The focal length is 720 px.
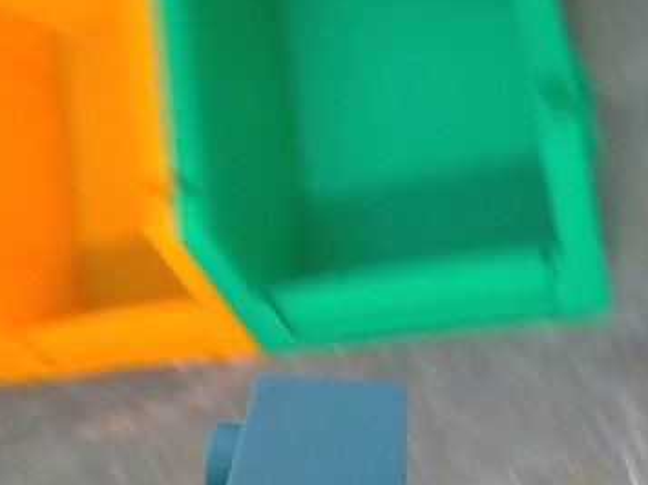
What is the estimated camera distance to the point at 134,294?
12.81 inches

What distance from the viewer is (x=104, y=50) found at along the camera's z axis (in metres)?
0.34

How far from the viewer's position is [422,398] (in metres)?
0.27

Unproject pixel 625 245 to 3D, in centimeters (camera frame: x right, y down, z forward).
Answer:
(10.2, 0.1, 24.3)

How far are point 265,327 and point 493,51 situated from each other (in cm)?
12.9

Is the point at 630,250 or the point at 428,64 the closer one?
the point at 630,250

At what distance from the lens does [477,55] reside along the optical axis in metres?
0.27

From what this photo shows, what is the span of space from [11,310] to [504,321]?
20.2 centimetres

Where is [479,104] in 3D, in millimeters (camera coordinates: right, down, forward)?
(56, -50, 263)

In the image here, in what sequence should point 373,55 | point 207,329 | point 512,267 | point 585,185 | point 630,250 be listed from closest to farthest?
point 585,185 → point 512,267 → point 630,250 → point 207,329 → point 373,55

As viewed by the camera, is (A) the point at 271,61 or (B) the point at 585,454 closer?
(B) the point at 585,454

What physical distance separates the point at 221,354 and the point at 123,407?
3.43 inches

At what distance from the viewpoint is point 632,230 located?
0.24 metres

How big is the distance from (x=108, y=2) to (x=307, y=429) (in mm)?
300

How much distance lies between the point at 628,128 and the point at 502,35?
0.182 feet

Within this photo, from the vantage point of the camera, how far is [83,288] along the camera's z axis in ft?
1.10

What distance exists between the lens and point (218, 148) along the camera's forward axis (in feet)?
0.77

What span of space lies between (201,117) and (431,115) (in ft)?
0.29

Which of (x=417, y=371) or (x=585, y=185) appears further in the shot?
(x=417, y=371)

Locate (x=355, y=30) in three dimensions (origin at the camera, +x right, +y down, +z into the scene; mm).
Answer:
(12, -84, 287)

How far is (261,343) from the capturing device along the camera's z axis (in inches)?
10.11

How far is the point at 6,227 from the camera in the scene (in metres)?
0.30

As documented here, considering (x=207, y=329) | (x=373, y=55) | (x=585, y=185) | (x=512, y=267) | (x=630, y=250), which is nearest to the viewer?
(x=585, y=185)
